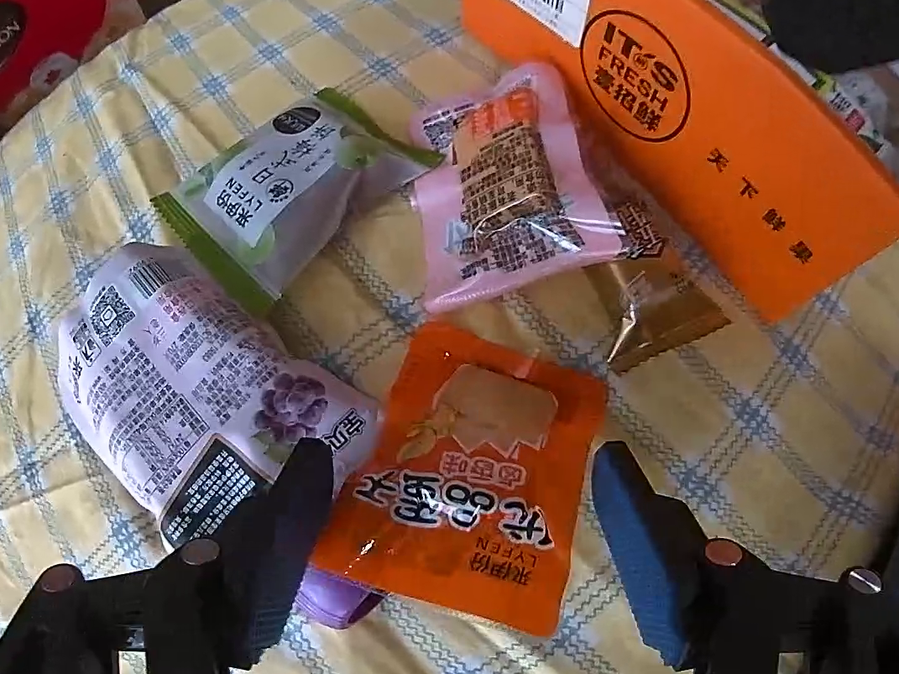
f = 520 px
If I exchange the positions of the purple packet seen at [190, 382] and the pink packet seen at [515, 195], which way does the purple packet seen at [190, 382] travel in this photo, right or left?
Right
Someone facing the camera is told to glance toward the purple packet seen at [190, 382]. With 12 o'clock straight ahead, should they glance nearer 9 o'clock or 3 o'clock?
3 o'clock
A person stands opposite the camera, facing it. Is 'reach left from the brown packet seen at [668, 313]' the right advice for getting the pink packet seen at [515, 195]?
No
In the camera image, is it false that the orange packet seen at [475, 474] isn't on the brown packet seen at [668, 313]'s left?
Yes
